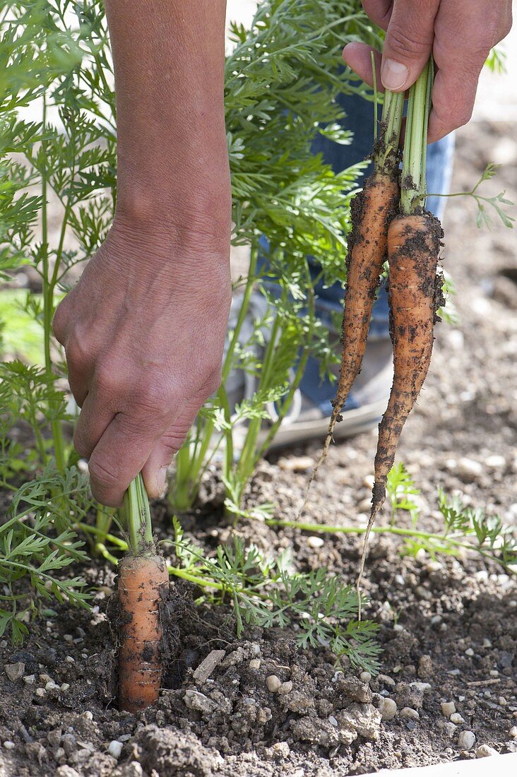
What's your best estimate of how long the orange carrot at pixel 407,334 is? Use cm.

20.0 cm

